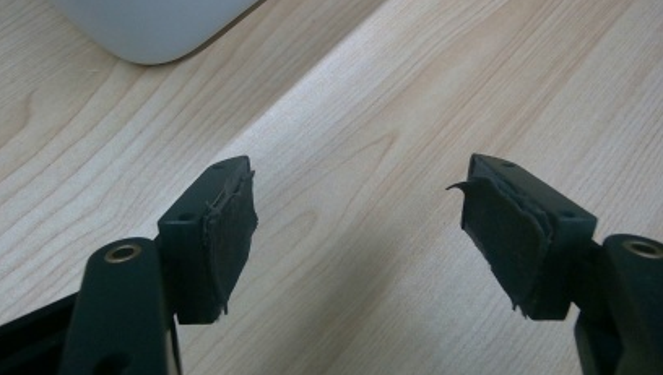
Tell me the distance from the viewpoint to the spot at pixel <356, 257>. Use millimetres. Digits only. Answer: 138
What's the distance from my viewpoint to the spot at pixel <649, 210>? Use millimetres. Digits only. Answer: 144
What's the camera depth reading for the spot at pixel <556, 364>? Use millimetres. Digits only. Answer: 126
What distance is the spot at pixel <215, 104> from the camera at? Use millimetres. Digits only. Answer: 158
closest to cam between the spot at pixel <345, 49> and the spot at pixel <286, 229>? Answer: spot at pixel <286, 229>
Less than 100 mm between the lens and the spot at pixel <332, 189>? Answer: No.
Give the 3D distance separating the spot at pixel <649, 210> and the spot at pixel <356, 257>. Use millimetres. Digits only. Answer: 124
